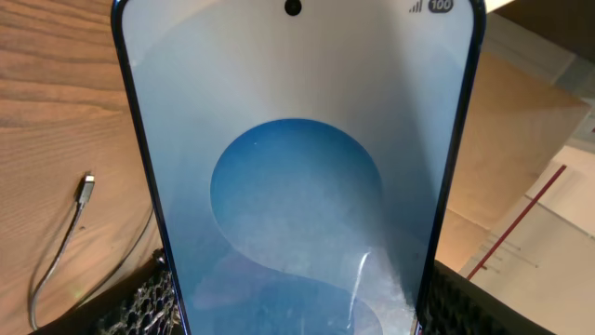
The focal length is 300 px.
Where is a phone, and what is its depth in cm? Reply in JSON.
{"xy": [298, 96], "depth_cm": 6.6}
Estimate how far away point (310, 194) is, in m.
0.08
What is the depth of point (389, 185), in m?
0.07
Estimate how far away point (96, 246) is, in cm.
39.5
